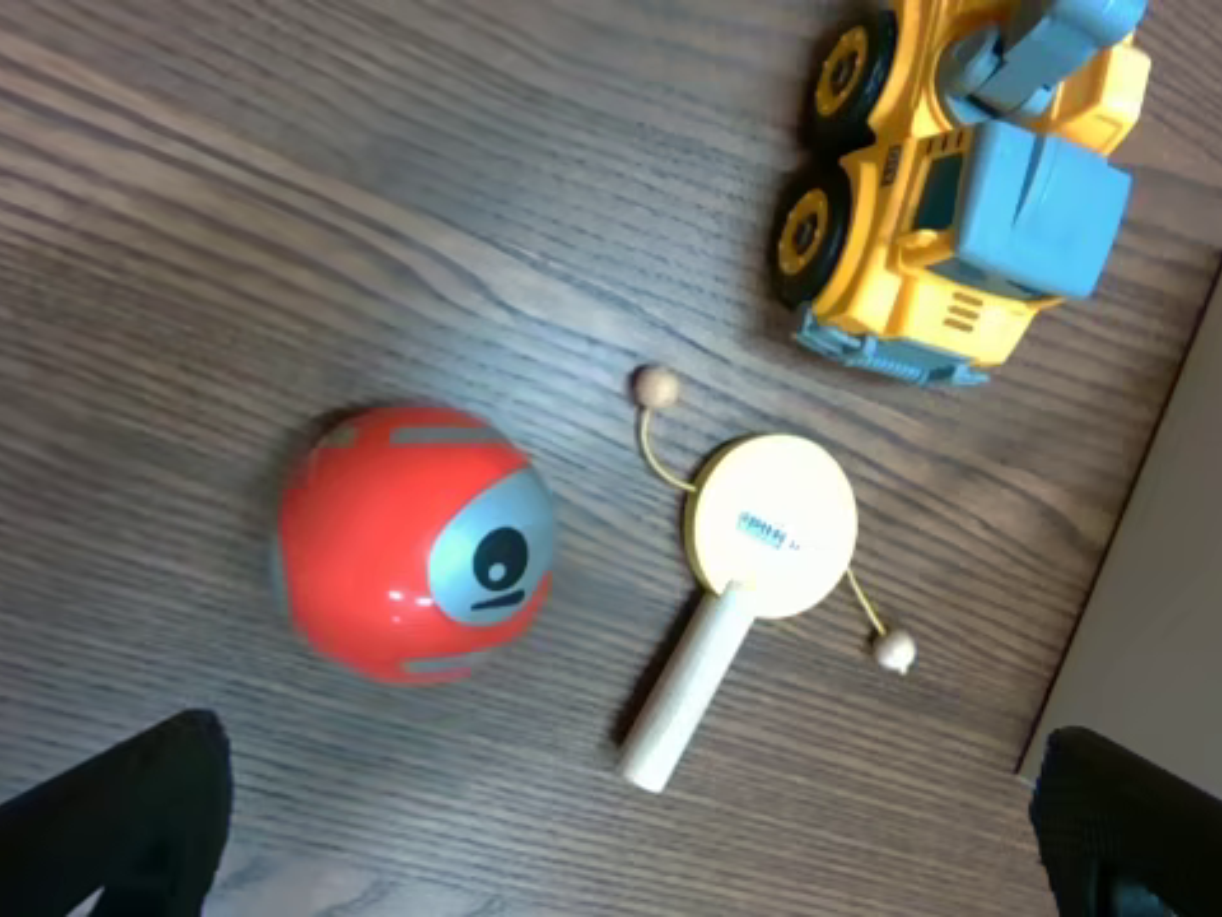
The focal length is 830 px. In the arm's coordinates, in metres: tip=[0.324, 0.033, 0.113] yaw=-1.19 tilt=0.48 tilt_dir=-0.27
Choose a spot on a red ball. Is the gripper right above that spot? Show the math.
Red ball: at (416, 520)
Going straight down, the gripper lands at: (524, 600)
Error right in the picture ≈ -0.020 m
Error up in the picture ≈ 0.018 m
Picture right, in the arm's axes = (cos(yaw), sin(yaw)) = (cos(-1.19), sin(-1.19)) = (0.372, -0.928)
Picture up, in the arm's axes = (-sin(yaw), cos(yaw)) = (0.928, 0.372)
Move = error right × picture right + error up × picture up = -0.020 × (0.372, -0.928) + 0.018 × (0.928, 0.372) = (0.009, 0.025) m
New position = tip + move = (0.324, 0.033) + (0.009, 0.025) = (0.333, 0.058) m
Distance to move = √(0.009² + 0.025²) = 0.027 m
Lined up (within 0.02 m)? 0.027 ≥ 0.02, so no
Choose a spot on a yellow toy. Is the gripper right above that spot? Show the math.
Yellow toy: at (948, 220)
Going straight down, the gripper lands at: (524, 600)
Error right in the picture ≈ 0.090 m
Error up in the picture ≈ 0.078 m
Picture right, in the arm's axes = (cos(yaw), sin(yaw)) = (cos(-1.19), sin(-1.19)) = (0.372, -0.928)
Picture up, in the arm's axes = (-sin(yaw), cos(yaw)) = (0.928, 0.372)
Move = error right × picture right + error up × picture up = 0.090 × (0.372, -0.928) + 0.078 × (0.928, 0.372) = (0.106, -0.055) m
New position = tip + move = (0.324, 0.033) + (0.106, -0.055) = (0.430, -0.022) m
Distance to move = √(0.106² + (-0.055)²) = 0.119 m
Lined up (within 0.02 m)? 0.119 ≥ 0.02, so no
